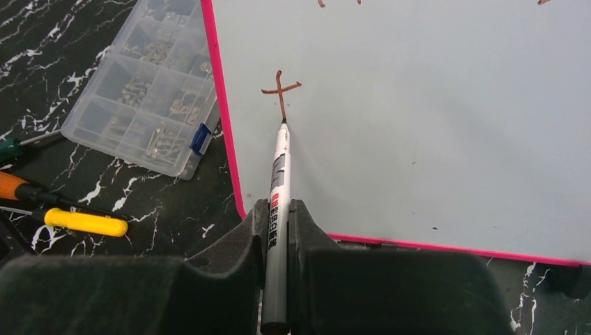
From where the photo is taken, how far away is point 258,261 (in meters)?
0.095

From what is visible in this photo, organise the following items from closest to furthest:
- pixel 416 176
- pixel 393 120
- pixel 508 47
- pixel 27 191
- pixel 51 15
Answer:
pixel 508 47
pixel 393 120
pixel 416 176
pixel 27 191
pixel 51 15

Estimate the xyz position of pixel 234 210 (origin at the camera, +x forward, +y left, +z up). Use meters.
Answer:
(0.298, 0.061, -0.039)

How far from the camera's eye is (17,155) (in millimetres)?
335

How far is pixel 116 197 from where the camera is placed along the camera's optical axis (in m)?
0.315

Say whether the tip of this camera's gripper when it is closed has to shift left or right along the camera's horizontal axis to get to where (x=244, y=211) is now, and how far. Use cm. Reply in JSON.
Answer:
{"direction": "left", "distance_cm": 3.5}

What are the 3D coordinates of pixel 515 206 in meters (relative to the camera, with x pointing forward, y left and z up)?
(0.212, -0.156, -0.026)

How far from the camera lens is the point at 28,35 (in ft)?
1.290

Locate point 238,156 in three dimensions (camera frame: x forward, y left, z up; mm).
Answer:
(222, 43, 10)

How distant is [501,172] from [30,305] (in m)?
0.233

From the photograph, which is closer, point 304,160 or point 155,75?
point 304,160

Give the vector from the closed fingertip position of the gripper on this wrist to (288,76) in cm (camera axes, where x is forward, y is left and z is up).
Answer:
(3.0, -0.4, 7.3)

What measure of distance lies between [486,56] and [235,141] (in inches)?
6.25

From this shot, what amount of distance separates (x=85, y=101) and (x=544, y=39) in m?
0.368

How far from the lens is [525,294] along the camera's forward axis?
25.3cm

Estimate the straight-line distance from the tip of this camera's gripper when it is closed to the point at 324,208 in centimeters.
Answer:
10.0

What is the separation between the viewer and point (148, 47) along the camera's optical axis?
32.3 centimetres

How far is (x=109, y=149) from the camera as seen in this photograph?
0.291 meters

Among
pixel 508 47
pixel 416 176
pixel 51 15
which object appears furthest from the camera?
pixel 51 15

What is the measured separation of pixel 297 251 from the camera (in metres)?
0.082

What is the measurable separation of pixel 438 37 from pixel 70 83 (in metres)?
0.408

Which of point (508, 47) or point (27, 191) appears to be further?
point (27, 191)

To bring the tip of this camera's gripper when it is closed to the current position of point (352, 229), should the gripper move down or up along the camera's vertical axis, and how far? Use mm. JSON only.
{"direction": "down", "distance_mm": 31}

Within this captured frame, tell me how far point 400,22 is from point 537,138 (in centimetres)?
11.0

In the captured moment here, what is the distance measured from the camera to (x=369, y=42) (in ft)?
0.529

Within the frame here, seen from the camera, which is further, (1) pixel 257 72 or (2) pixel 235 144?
(2) pixel 235 144

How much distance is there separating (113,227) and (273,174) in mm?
218
